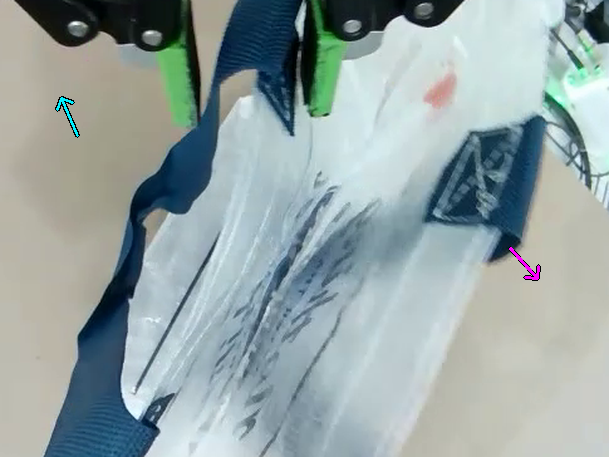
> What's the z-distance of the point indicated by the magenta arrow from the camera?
424 millimetres
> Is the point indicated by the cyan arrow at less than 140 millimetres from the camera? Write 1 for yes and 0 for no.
0
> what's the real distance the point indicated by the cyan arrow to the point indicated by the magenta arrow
460 millimetres
